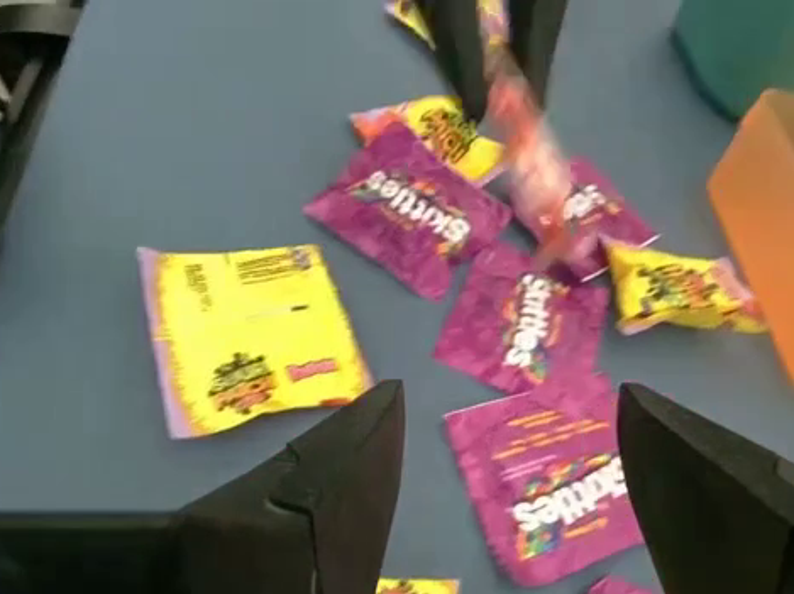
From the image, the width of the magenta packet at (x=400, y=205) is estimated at 0.080 m.
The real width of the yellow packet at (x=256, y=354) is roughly 0.072 m.
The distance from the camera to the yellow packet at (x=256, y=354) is 0.210 m.
